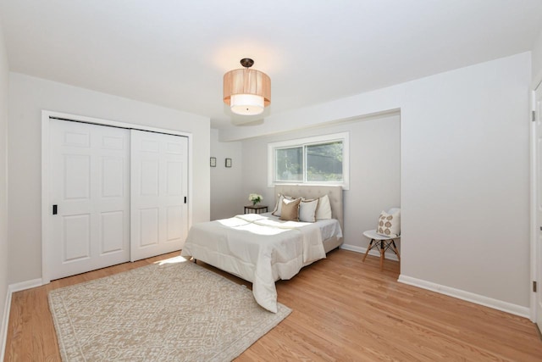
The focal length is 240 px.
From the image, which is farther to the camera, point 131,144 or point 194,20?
point 131,144

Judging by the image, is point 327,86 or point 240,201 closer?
point 327,86

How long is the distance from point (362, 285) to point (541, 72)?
8.34 feet

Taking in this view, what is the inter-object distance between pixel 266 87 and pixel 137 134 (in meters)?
2.44

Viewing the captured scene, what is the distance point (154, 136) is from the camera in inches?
154

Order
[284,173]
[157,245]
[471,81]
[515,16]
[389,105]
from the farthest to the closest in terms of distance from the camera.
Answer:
[284,173]
[157,245]
[389,105]
[471,81]
[515,16]

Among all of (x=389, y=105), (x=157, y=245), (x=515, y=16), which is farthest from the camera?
(x=157, y=245)

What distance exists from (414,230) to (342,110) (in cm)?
188

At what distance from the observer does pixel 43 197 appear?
2.90 metres

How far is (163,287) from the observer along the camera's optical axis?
278 cm

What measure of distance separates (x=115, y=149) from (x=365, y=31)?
11.4ft

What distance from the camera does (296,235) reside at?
3.12 metres

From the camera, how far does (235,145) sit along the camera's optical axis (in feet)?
19.9

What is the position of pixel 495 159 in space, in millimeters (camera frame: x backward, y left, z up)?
(-2412, -2222, 209)

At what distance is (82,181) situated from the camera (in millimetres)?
3232

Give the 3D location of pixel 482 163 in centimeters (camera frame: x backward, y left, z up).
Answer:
(-248, -215, 18)

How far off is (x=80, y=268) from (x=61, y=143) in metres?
1.63

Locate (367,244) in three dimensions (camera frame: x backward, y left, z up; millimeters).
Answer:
(-4082, -1622, -1062)

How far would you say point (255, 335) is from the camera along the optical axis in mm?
1964

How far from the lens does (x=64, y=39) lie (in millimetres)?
2086

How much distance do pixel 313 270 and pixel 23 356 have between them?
2.88 metres

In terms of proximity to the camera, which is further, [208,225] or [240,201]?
[240,201]

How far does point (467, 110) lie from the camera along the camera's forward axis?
2.55m
